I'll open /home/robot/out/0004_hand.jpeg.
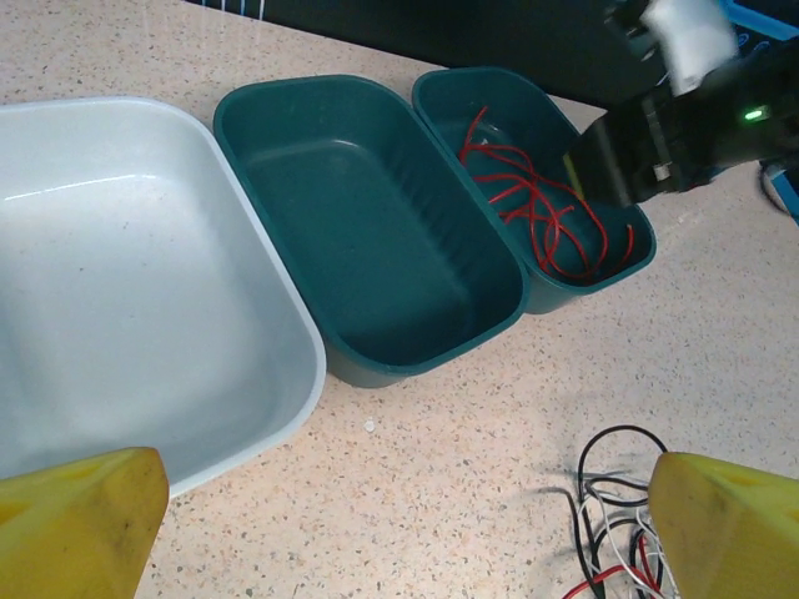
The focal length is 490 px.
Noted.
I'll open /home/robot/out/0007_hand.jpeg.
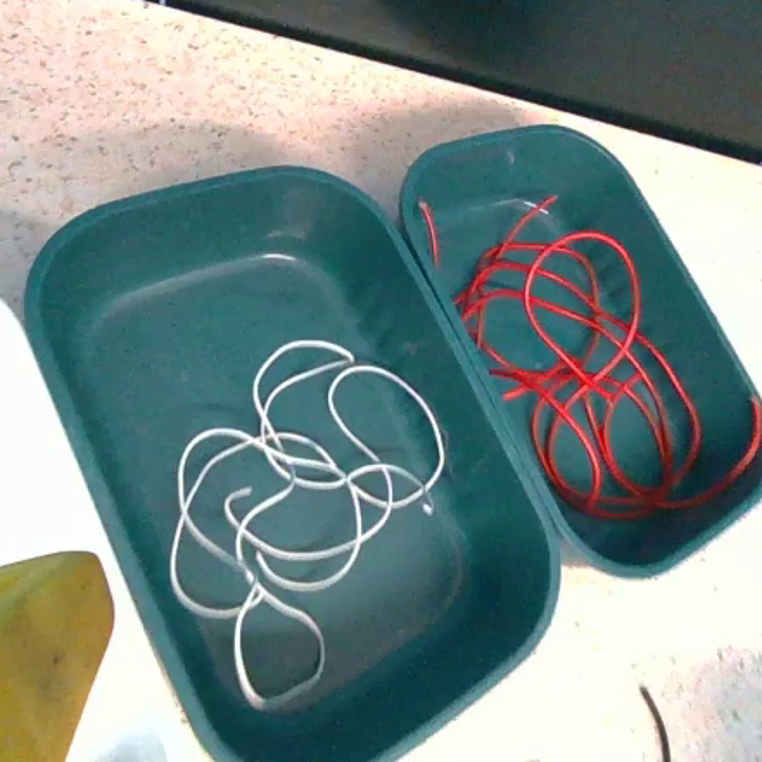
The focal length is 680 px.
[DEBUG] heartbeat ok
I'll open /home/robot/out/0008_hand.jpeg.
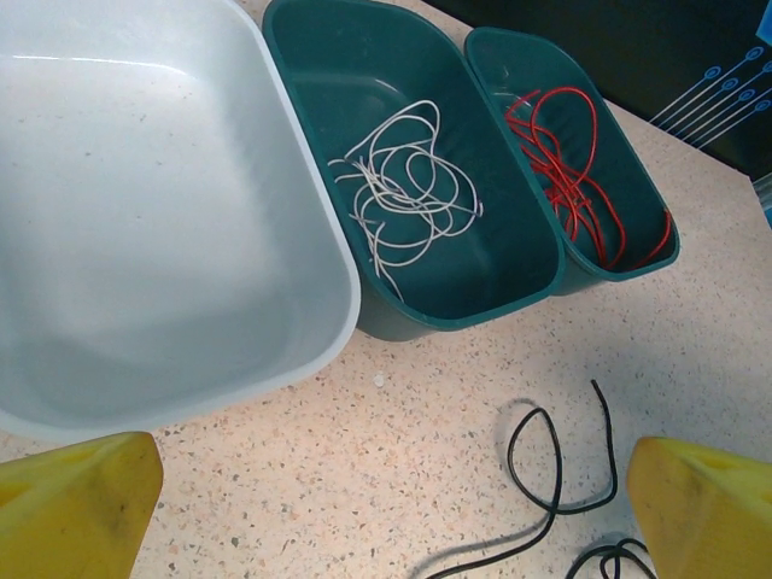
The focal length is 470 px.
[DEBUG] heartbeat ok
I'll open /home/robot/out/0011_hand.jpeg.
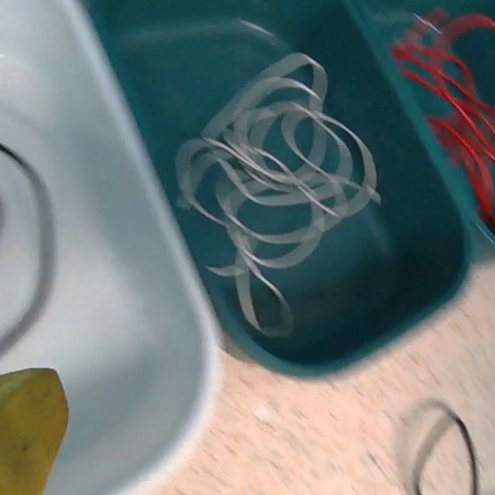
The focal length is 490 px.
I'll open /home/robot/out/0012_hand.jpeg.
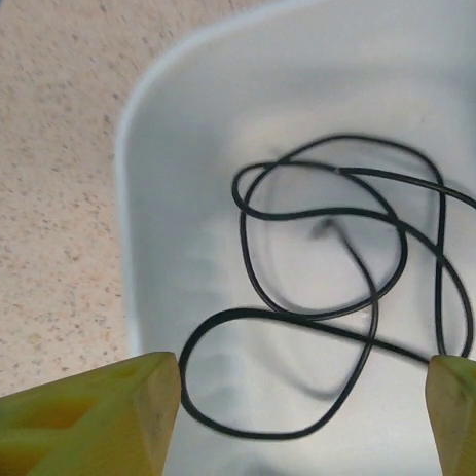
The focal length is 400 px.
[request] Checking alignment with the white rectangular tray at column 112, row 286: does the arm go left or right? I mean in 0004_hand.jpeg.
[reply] My answer: left.
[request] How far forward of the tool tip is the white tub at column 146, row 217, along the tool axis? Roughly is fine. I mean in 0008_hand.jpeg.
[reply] 18cm more.
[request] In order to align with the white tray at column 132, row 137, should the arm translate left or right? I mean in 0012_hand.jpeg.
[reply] Left, that's it.
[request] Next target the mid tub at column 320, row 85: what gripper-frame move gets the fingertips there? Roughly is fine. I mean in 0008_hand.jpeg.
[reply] Move the gripper 6cm to the left, 5cm up and 33cm forward.
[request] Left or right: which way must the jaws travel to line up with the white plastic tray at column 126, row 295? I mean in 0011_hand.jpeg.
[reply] The white plastic tray at column 126, row 295? left.
